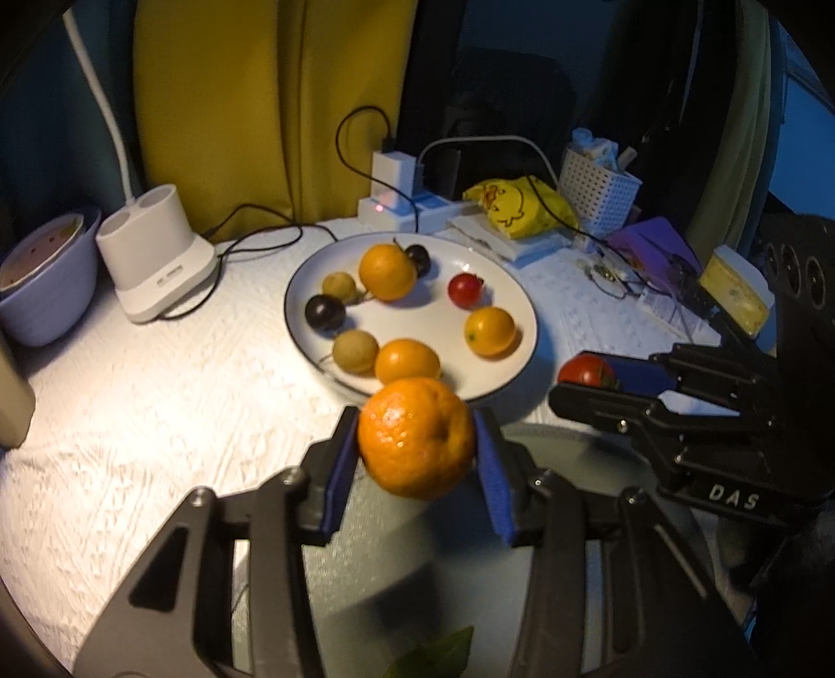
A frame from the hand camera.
the mandarin near (x=416, y=437) how wide
Answer in centimetres.
=> 4.0 centimeters
Okay, the grey mat near (x=574, y=449) versus the mandarin near (x=416, y=437): which one's closer to the camera?
=> the mandarin
